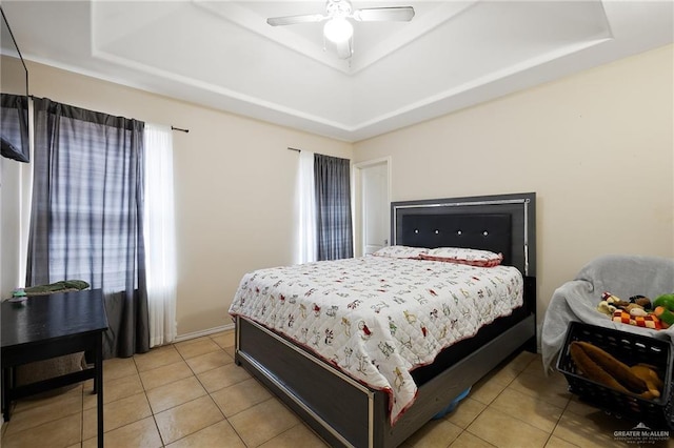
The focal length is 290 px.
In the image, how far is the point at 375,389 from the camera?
1332 millimetres

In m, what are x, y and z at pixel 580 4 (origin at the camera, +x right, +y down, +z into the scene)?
(1.68, -1.52, 2.01)

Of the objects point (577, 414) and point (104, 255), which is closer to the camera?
point (577, 414)

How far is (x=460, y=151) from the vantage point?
3.35m

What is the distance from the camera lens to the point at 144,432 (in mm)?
1705

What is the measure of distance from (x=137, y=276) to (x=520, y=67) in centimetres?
395

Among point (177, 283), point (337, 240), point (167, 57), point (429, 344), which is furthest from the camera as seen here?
point (337, 240)

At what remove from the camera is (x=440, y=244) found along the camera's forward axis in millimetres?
3424

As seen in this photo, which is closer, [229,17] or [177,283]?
[229,17]

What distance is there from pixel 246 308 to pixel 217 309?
1256 mm

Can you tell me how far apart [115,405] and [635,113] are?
14.4 ft

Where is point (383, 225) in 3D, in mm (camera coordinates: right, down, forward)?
(717, 24, 4457)

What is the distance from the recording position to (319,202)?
4.12 m

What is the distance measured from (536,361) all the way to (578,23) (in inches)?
107

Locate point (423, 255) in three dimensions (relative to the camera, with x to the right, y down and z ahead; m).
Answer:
(0.95, 0.34, 3.17)

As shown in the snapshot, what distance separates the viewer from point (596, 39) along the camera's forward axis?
84.7 inches

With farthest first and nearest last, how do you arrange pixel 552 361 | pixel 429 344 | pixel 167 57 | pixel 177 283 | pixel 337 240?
pixel 337 240 > pixel 177 283 > pixel 167 57 > pixel 552 361 > pixel 429 344

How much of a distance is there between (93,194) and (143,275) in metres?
0.83

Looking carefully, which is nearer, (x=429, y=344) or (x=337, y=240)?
(x=429, y=344)

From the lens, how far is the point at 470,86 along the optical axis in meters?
2.88

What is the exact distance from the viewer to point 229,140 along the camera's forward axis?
342 cm

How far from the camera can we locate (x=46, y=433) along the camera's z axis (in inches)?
66.6

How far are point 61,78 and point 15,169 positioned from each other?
0.88 m
